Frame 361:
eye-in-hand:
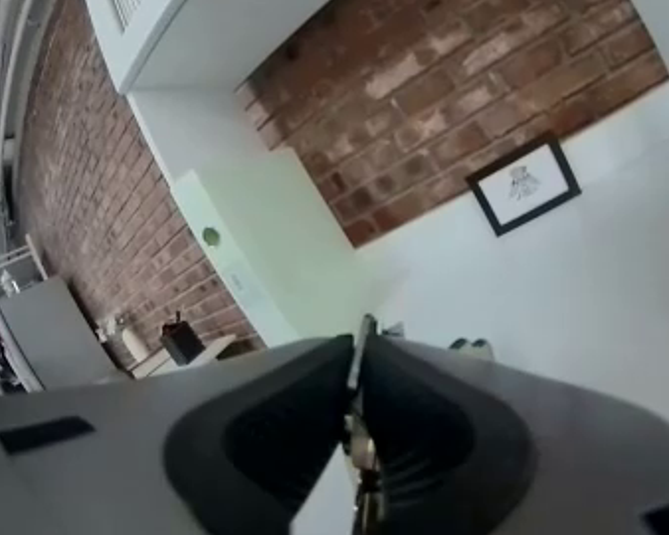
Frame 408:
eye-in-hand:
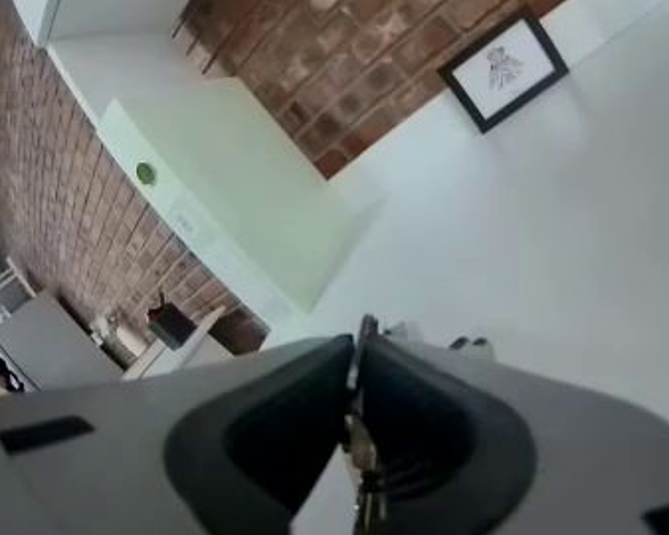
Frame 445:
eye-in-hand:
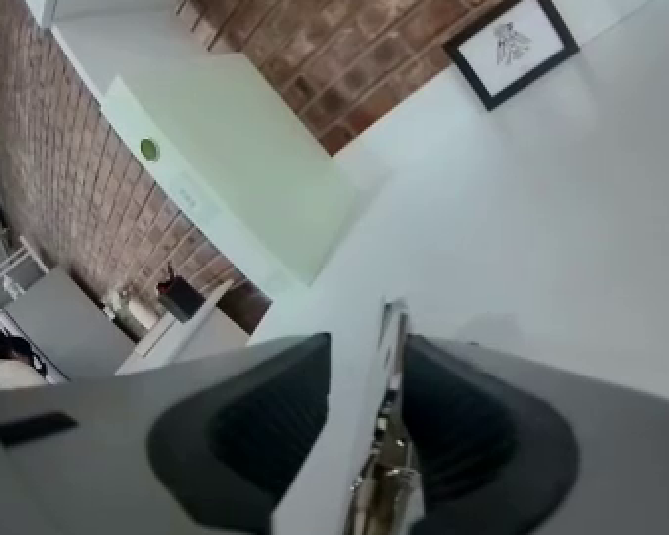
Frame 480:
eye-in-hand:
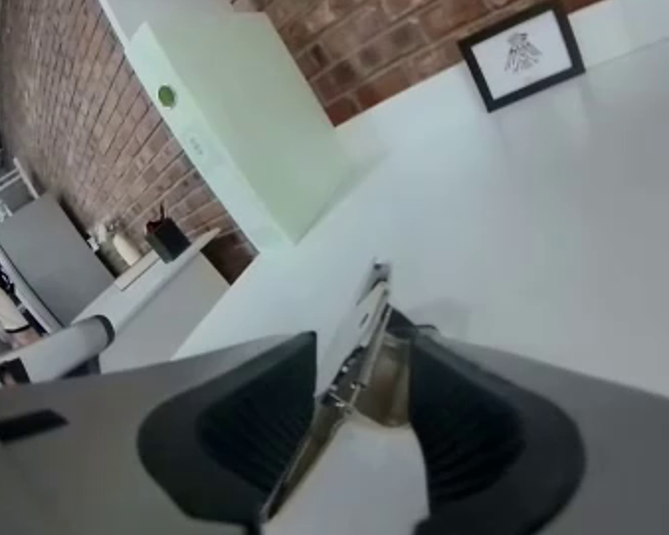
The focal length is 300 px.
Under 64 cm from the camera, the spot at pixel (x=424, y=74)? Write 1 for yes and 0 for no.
1
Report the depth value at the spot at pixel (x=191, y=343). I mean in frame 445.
about 82.7 cm
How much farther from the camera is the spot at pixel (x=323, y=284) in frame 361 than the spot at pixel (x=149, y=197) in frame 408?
17.2 cm
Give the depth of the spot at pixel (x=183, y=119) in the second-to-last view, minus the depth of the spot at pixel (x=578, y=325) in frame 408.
17.5 cm
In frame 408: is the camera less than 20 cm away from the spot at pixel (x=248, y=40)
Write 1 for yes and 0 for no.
0
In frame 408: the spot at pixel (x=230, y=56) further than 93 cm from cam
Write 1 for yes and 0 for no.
0
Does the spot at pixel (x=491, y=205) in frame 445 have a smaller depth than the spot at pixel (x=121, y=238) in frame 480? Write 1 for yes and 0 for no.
1
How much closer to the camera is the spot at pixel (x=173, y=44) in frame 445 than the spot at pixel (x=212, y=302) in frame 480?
56.3 cm
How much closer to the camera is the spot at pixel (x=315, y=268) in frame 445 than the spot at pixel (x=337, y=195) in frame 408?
13.1 cm
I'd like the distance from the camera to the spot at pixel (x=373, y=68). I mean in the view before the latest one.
about 42.9 cm
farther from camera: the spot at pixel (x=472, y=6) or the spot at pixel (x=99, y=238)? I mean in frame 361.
the spot at pixel (x=99, y=238)
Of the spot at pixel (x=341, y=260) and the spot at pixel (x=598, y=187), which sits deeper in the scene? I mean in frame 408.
the spot at pixel (x=341, y=260)
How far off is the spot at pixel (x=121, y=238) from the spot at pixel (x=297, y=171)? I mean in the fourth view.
about 146.7 cm
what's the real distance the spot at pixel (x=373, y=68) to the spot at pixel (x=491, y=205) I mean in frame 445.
about 37.2 cm
